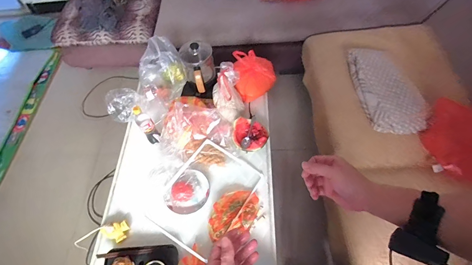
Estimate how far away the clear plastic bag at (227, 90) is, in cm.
114.6
